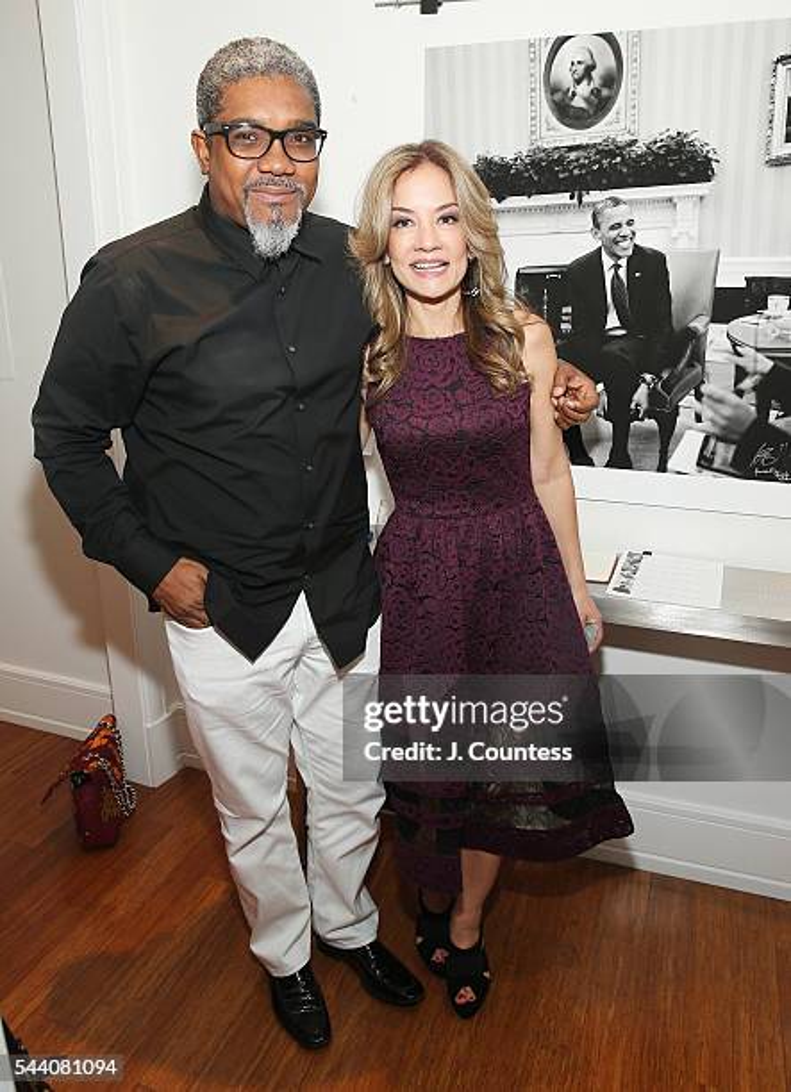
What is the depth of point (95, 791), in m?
2.510
